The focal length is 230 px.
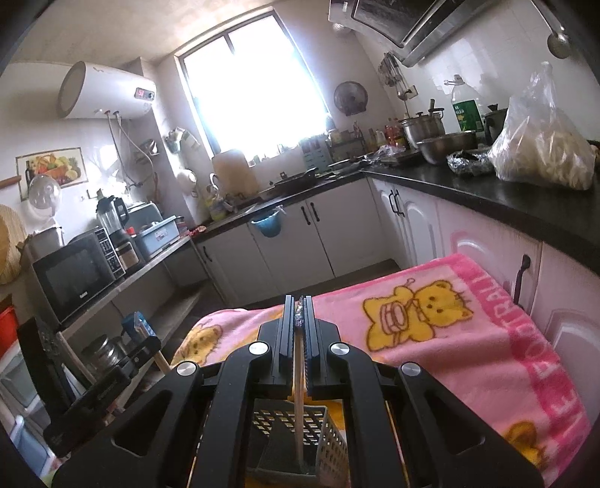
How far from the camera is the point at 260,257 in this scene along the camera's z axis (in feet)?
5.12

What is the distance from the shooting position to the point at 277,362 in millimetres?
74

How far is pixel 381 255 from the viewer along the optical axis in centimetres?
151.4

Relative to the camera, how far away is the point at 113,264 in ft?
2.76

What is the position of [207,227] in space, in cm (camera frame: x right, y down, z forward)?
(-70.4, -14.7, 169.6)

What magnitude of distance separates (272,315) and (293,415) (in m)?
0.40

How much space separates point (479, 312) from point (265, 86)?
2.23 meters

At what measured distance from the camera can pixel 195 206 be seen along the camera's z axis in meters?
1.85

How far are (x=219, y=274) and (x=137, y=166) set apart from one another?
3.816ft

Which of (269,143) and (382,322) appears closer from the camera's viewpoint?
(382,322)

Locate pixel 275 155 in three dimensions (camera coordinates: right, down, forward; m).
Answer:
(-0.199, -0.794, 1.892)

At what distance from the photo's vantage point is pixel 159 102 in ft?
5.13

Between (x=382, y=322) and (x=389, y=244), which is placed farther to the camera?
(x=389, y=244)

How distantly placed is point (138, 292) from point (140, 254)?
45.0 centimetres

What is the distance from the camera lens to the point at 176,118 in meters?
1.74

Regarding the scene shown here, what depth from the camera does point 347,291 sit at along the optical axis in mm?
551

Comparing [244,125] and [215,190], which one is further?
[244,125]

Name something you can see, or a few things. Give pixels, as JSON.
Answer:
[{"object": "filled plastic bag", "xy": [539, 146]}, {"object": "microwave", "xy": [75, 274]}, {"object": "black counter", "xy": [506, 192]}]
